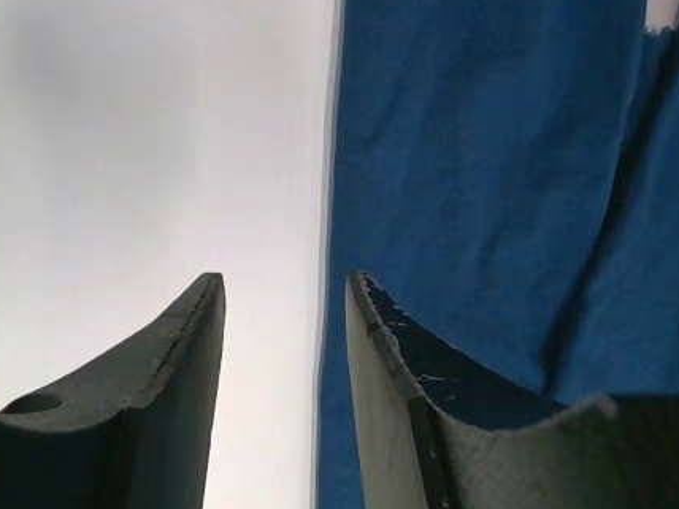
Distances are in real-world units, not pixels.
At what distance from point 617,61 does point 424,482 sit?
212mm

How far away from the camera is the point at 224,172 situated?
0.22 metres

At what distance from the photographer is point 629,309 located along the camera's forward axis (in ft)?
0.92

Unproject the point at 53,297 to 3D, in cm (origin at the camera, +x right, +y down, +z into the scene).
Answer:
(-10.7, 1.6, 21.7)

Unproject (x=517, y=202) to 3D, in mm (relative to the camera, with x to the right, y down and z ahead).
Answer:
(71, -21, 247)

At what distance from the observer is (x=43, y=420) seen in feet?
0.20

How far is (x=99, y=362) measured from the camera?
87 millimetres

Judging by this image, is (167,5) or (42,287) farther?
(42,287)

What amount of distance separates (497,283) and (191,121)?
141 millimetres

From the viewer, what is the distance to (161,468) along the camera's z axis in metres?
0.08

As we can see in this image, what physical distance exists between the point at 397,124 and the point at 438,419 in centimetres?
17.1

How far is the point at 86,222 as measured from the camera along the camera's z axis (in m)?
0.21

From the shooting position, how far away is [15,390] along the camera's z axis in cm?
22.5

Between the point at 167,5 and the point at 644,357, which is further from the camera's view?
the point at 644,357

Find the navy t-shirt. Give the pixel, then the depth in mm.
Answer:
[522,146], 238 mm

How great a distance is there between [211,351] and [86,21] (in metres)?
0.13

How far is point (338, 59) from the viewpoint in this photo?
0.21m

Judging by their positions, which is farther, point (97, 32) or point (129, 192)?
point (129, 192)
